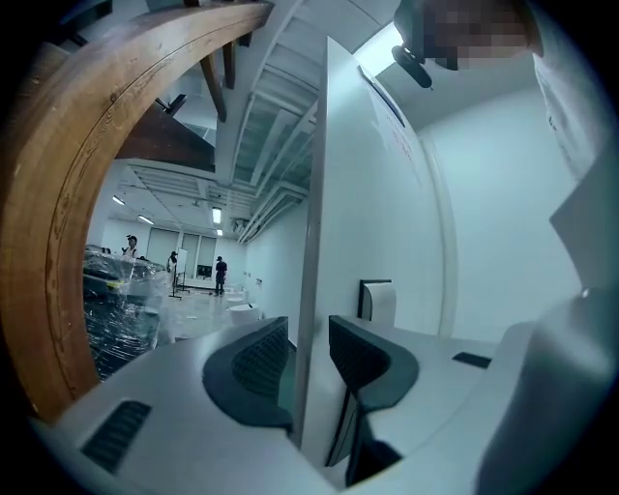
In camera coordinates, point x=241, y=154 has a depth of 1.63 m.
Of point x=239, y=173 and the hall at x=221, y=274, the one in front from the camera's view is point x=239, y=173.
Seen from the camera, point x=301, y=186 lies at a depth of 2.11 m.
